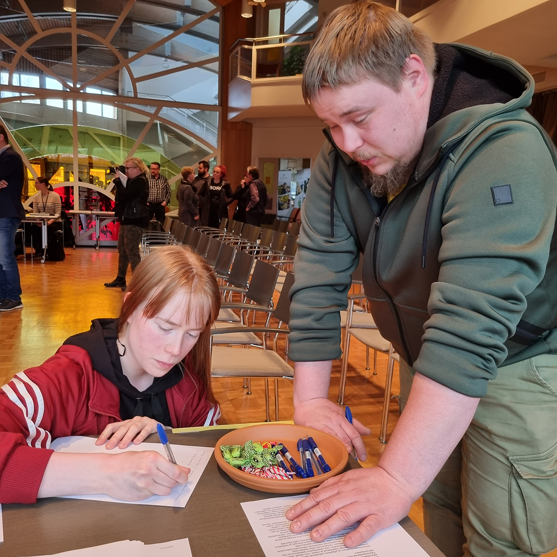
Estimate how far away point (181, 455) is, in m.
1.039
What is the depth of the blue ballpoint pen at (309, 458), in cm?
98.9
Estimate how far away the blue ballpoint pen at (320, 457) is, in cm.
99.7
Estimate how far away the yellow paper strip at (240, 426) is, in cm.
118.4
